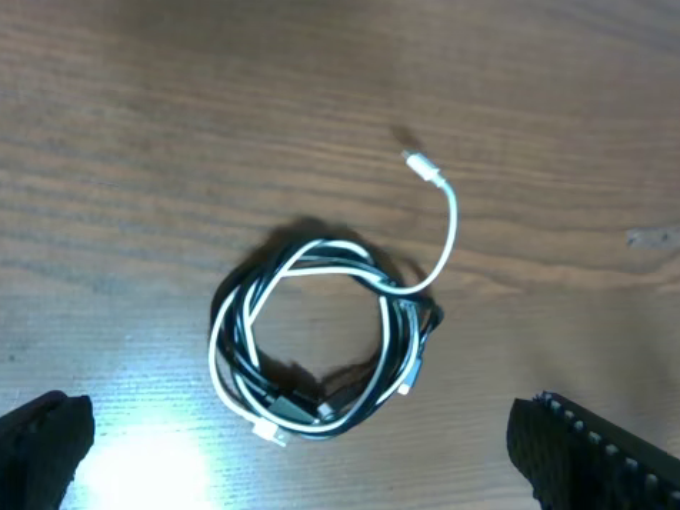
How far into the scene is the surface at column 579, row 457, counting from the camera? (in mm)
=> It's roughly 84 mm from the lens.
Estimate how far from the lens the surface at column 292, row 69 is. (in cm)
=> Roughly 26.6 cm.
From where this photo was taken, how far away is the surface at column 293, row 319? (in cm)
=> 28.4 cm or so.
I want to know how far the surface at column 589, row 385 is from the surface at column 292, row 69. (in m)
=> Close to 0.335 m.
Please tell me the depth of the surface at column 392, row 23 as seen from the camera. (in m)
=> Roughly 0.287 m from the viewpoint.
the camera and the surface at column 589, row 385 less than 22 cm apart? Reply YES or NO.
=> NO
